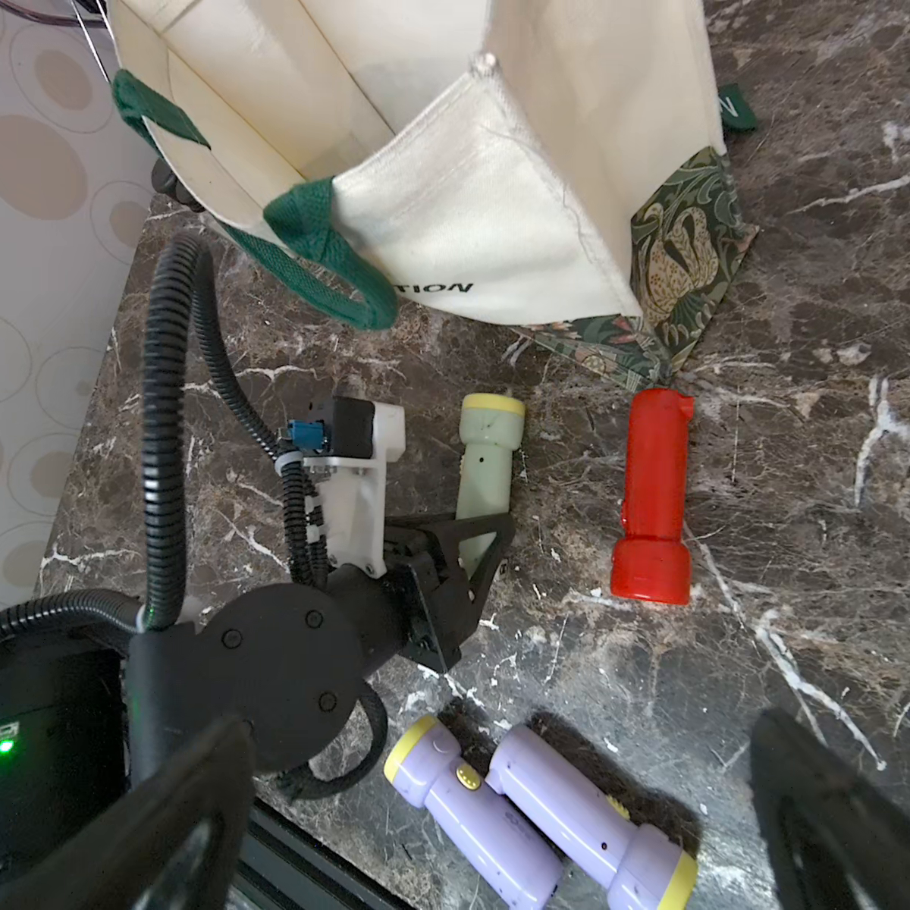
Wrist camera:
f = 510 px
1. To get the red flashlight at [651, 557] out of the picture by the shortest sideways route, do I slide it left or right?
right
2. Shifting the gripper to the camera's left: is that moving closer to the red flashlight at [651, 557]?
no
3. To get closer to the lilac flashlight at [428, 772], which way should the gripper slide sideways in the camera's view, left or right?
left
